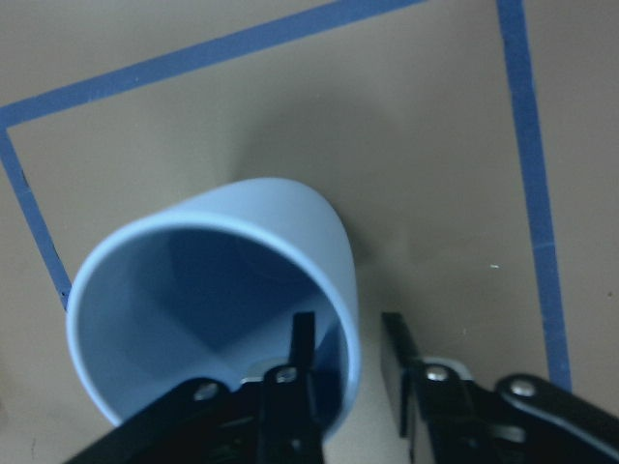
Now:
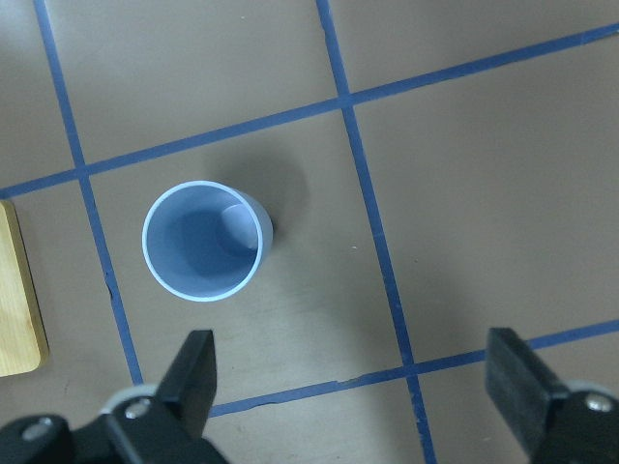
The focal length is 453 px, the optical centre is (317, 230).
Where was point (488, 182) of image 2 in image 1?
out of view
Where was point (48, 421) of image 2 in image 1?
on the gripper
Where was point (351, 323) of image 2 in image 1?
hidden
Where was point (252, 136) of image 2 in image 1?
[303, 50]
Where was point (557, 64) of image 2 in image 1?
out of view
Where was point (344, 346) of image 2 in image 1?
hidden
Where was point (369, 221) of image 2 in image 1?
[529, 221]
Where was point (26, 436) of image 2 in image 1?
on the gripper
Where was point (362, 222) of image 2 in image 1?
[514, 222]
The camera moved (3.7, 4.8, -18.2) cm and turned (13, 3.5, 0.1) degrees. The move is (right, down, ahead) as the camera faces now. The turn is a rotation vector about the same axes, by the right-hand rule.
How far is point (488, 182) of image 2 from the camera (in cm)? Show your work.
In image 1: out of view, so can't triangulate
Depth ≈ 37.2 cm
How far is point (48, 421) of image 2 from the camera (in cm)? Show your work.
In image 1: it moves with the camera, so can't triangulate
Depth ≈ 9.6 cm
